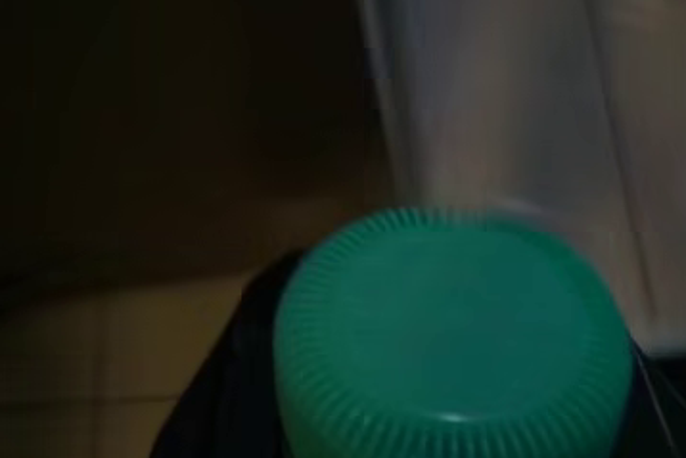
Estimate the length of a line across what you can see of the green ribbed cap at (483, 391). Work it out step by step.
Physical span ≈ 3.0 cm
Endpoints: (276, 375), (624, 402)
Span in pixels = sqrt((624 - 276)^2 + (402 - 375)^2) = 349 px
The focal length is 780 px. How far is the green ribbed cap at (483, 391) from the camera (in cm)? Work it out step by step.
Distance from the camera = focal length * physical span / span in pixels = 780 * 3.0 / 349 = 6.7 cm
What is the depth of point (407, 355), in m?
0.065
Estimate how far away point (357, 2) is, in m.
0.396
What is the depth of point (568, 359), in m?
0.065
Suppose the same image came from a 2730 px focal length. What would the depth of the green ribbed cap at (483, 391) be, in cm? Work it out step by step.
Distance from the camera = focal length * physical span / span in pixels = 2730 * 3.0 / 349 = 23.5 cm
